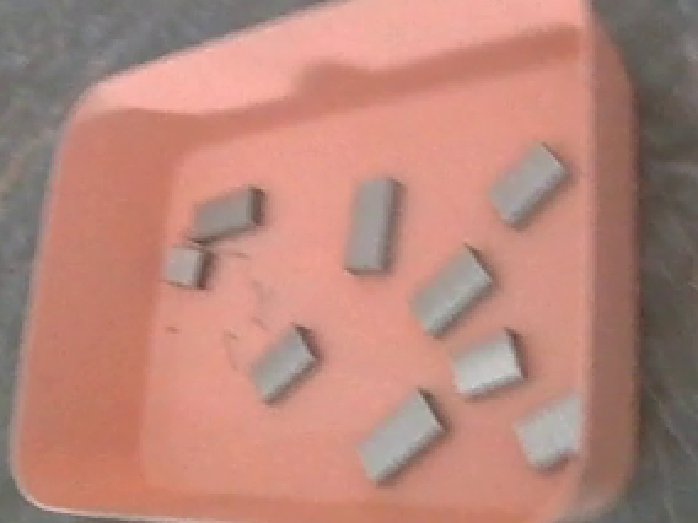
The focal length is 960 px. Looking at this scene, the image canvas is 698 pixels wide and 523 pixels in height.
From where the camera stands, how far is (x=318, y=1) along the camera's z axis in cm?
31.7

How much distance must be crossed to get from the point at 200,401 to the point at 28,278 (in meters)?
0.116

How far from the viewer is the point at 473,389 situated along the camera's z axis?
237 mm

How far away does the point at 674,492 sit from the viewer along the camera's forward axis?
208 millimetres

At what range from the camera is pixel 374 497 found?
0.254 metres

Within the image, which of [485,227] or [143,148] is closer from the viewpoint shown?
[485,227]

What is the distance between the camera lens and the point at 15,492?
351mm

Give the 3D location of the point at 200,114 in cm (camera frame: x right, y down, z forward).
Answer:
(-4.8, -4.8, 31.0)

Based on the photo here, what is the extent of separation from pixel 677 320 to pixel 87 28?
28.1 cm

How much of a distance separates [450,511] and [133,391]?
0.405ft

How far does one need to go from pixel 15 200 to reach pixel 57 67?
0.192ft

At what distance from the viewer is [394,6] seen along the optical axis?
24.1 cm

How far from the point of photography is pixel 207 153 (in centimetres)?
32.7

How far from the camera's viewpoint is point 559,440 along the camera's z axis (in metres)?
0.221

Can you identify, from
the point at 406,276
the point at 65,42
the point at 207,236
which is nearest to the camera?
the point at 406,276

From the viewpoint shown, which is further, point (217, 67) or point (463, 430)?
point (217, 67)

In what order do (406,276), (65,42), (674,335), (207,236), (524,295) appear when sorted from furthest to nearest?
(65,42) → (207,236) → (406,276) → (524,295) → (674,335)

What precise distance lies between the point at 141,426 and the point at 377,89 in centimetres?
13.3

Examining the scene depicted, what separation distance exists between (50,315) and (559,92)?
0.545 feet

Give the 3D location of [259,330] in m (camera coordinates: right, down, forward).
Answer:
(-0.027, 0.021, 0.294)

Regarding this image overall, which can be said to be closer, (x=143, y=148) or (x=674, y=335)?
(x=674, y=335)

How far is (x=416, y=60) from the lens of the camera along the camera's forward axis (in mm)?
262

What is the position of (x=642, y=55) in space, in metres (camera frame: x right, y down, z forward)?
(0.074, -0.052, 0.240)
